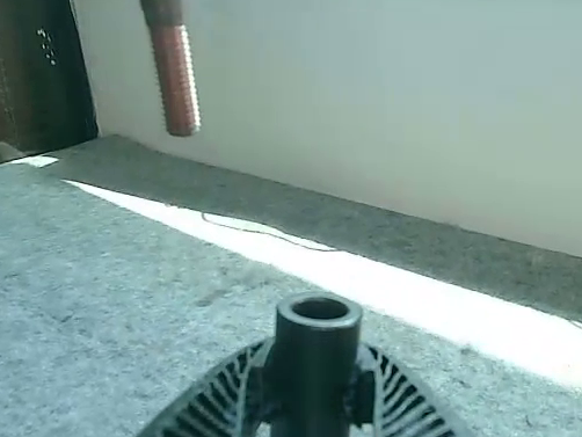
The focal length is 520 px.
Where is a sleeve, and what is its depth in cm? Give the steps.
Pixel: (319, 346)
Edges: (264, 375), (350, 385)
Size in pixels = √((350 - 264)² + (385 - 375)²) = 87 px
Physical size ≈ 1.9 cm
Depth = focal length × physical size / size in pixels = 520 × 1.9 / 87 = 11.4 cm
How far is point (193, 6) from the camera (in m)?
0.567
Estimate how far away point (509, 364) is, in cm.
33.3
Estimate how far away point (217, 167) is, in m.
0.640
